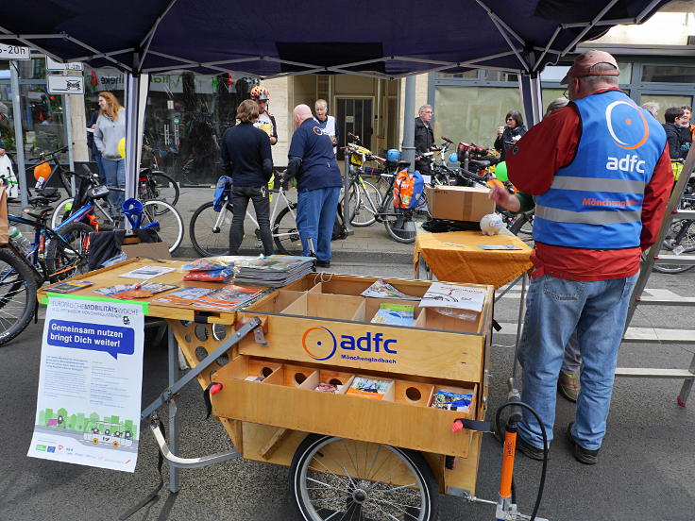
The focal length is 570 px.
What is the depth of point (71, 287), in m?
3.05
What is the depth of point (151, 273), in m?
3.48
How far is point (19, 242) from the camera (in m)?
5.22
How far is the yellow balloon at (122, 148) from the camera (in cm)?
870.3
